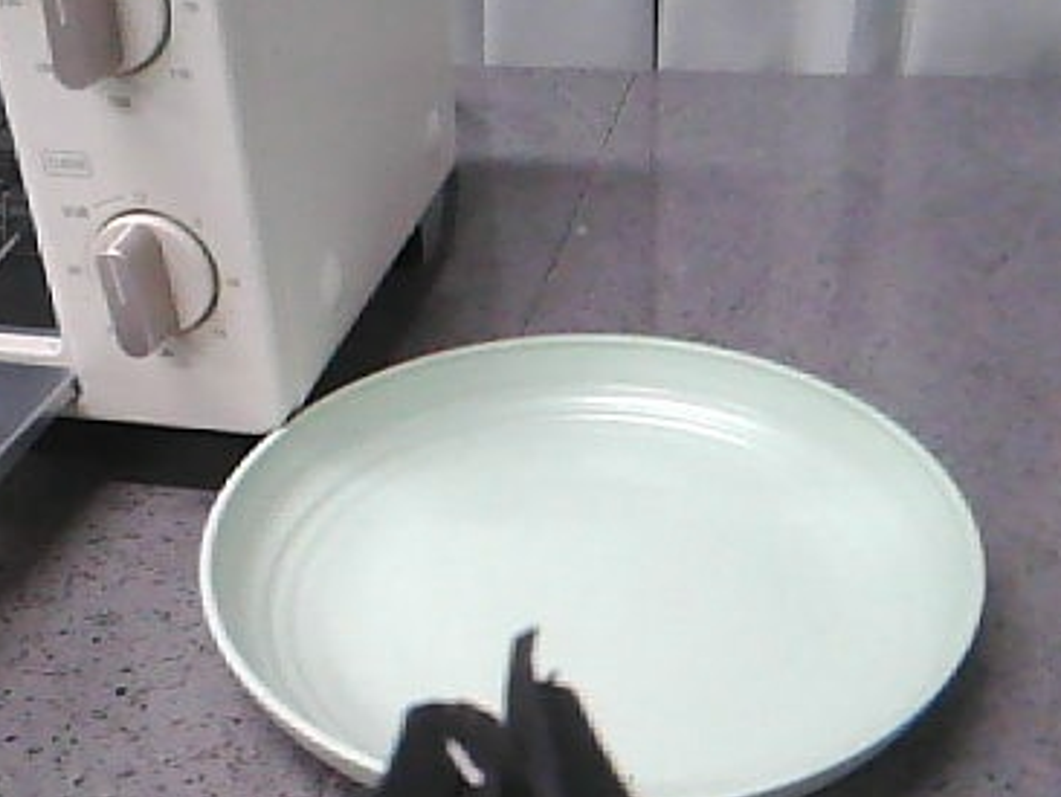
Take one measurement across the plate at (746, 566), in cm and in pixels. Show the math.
True size ≈ 19.0 cm
Edge pixels: (213, 512), (972, 632)
Apparent size = √((972 - 213)² + (632 - 512)²) = 768 px
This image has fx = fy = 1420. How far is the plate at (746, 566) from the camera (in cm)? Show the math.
Distance = focal length · true size / apparent size = 1420 · 19.0 / 768 = 35.1 cm
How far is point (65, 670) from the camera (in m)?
0.368
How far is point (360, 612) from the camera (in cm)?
37.4
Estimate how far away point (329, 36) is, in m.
0.411
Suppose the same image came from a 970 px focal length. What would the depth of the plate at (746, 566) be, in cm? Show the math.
Distance = focal length · true size / apparent size = 970 · 19.0 / 768 = 24.0 cm
